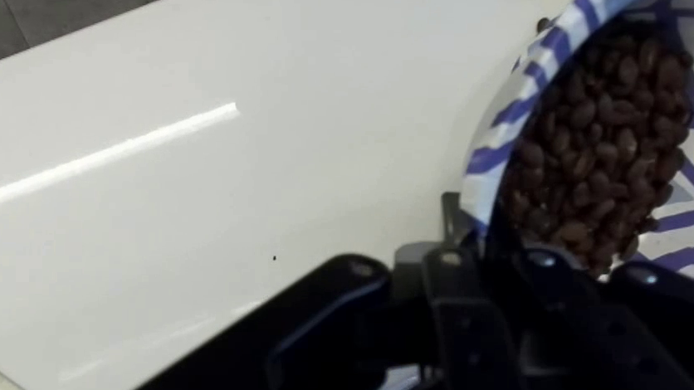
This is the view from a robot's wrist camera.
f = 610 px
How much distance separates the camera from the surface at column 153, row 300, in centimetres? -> Depth: 33cm.
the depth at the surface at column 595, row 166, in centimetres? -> Somewhere near 18cm.
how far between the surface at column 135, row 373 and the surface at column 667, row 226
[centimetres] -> My estimate is 28cm.
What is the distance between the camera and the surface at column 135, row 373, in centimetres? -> I'd say 35cm.
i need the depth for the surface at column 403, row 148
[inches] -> 13in, roughly.
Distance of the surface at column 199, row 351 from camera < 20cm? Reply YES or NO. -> YES.
